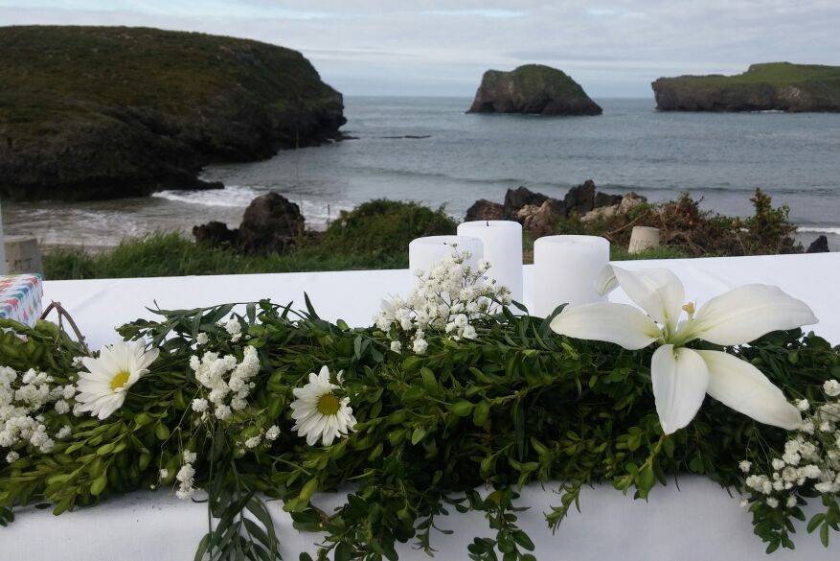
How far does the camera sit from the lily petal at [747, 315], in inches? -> 35.8
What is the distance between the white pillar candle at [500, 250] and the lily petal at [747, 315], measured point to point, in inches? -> 10.7
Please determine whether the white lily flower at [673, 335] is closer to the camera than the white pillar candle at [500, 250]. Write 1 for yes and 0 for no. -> 1
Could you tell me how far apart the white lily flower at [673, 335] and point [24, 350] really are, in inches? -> 20.1
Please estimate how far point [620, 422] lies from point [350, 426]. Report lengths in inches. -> 8.3
